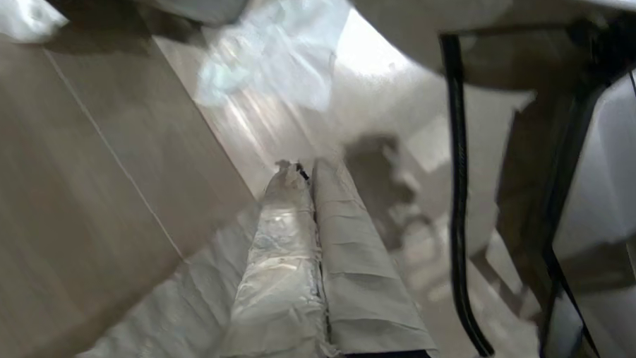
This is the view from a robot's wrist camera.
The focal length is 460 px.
| front-most of the spot at pixel (83, 153), the spot at pixel (307, 78) | the spot at pixel (83, 153) |
| point-to-point distance the spot at pixel (102, 352)–the spot at pixel (524, 181) | 65.6 cm |
| the spot at pixel (399, 119) camera range | 71.2 cm |
| deeper object, the spot at pixel (524, 181) vs the spot at pixel (572, 129) | the spot at pixel (524, 181) |
